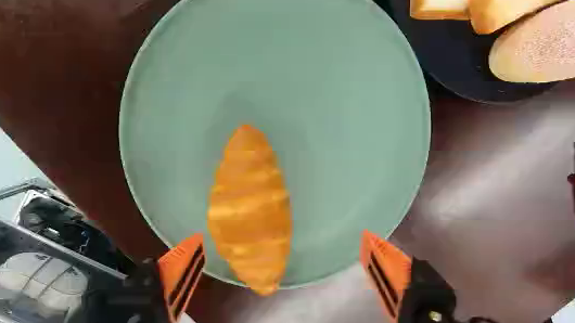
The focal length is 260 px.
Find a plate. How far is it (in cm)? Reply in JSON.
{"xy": [339, 89], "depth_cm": 22.4}
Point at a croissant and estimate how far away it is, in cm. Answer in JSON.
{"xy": [251, 210], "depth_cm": 19.4}
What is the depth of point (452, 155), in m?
0.268
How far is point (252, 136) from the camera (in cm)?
20.1
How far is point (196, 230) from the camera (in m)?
0.230
